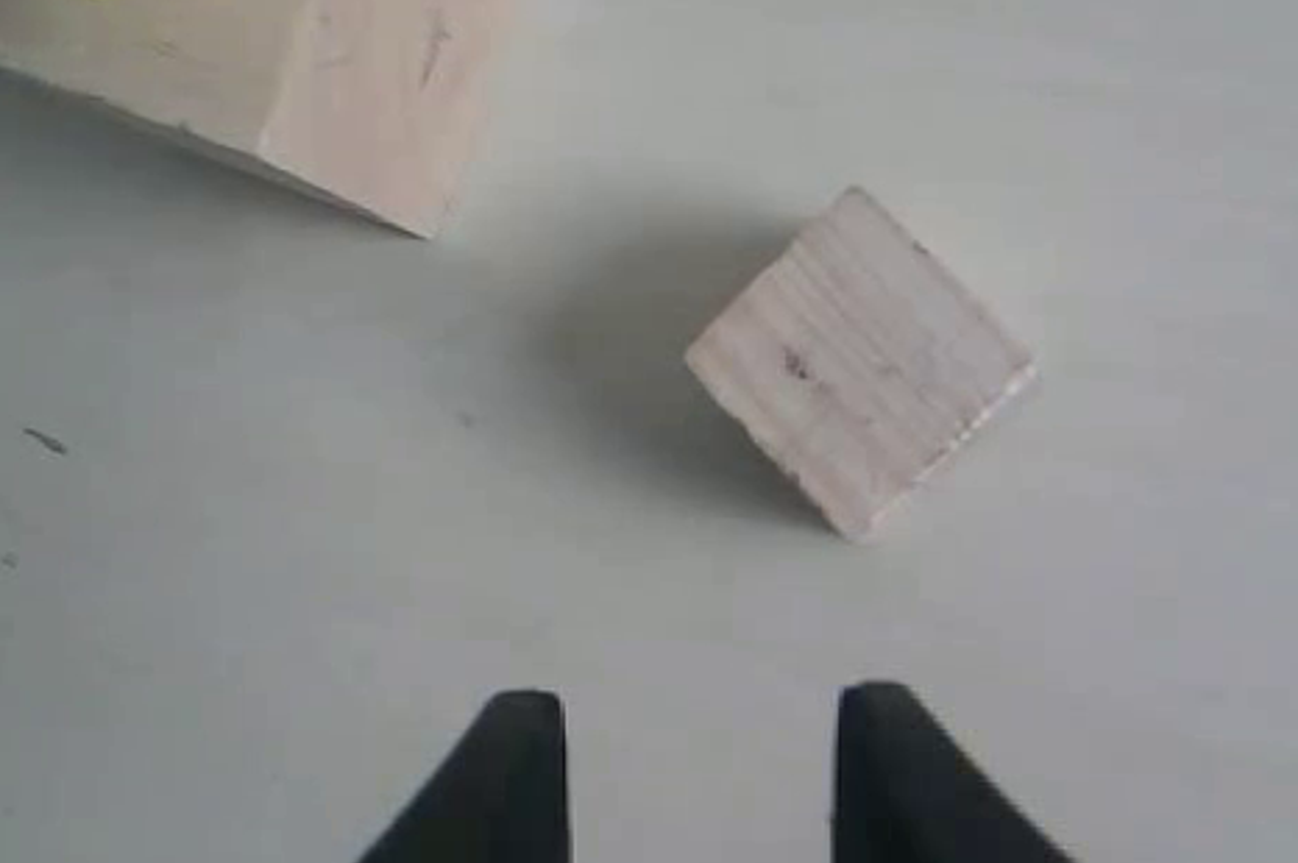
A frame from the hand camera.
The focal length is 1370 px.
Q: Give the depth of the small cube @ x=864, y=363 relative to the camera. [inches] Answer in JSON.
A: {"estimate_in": 10.3}
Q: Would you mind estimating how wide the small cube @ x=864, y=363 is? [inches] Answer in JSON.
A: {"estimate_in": 2.0}
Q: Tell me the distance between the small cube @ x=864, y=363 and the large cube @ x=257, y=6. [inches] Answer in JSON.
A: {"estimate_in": 5.3}
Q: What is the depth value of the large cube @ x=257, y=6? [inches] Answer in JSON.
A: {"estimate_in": 10.3}
